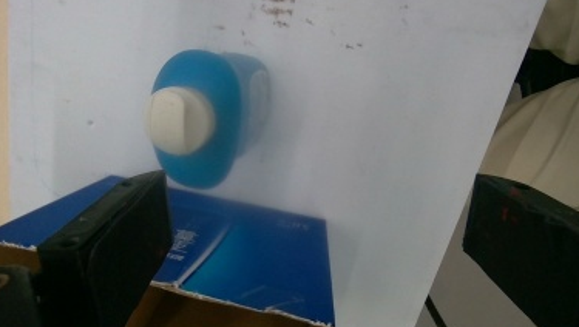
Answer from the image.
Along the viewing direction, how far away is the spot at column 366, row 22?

32.1 centimetres.

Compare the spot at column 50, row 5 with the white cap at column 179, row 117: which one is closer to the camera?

The white cap at column 179, row 117.

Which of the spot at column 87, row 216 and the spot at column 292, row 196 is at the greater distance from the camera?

The spot at column 292, row 196.

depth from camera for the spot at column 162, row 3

32.6 centimetres.

